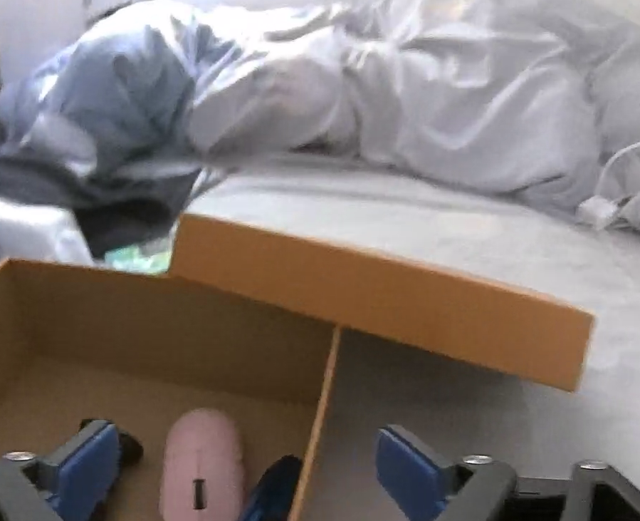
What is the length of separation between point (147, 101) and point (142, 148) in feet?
0.353

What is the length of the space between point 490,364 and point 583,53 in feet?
3.136

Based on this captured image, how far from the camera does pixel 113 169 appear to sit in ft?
3.174

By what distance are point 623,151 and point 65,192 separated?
0.927 meters

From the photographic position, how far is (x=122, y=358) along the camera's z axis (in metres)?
0.429

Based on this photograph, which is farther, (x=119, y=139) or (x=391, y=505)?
(x=119, y=139)

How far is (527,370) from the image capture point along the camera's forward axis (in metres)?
0.305

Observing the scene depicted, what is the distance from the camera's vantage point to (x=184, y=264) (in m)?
0.375

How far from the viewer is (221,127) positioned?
966mm

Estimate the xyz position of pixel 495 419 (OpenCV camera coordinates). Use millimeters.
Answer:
(149, 129, 419)

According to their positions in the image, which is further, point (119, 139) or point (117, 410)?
point (119, 139)

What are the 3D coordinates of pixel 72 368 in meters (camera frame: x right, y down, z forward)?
(-0.221, 0.096, 0.439)

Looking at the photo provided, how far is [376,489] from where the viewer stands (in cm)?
35.7

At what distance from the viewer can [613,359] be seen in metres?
0.492

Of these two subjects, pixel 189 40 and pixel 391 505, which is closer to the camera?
pixel 391 505

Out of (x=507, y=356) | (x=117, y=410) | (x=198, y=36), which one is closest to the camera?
(x=507, y=356)

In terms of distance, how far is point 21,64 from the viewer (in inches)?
57.87

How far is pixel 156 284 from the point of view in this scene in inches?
15.14

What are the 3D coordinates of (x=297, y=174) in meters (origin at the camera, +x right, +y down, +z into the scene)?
(-0.038, -0.148, 0.924)

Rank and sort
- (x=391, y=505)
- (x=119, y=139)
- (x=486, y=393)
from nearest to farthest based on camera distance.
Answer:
(x=391, y=505)
(x=486, y=393)
(x=119, y=139)

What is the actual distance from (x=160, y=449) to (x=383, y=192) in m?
0.591

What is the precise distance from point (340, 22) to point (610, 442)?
111.2cm

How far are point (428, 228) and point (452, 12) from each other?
23.36 inches
